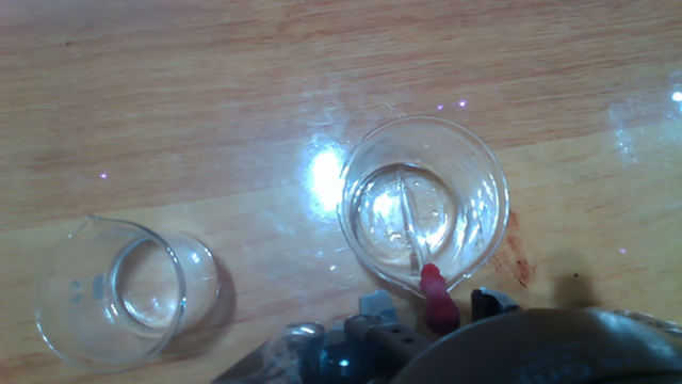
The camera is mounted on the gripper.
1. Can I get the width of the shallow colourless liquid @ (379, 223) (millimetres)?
~77 millimetres.
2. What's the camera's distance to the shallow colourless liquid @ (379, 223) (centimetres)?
~32.1 centimetres.
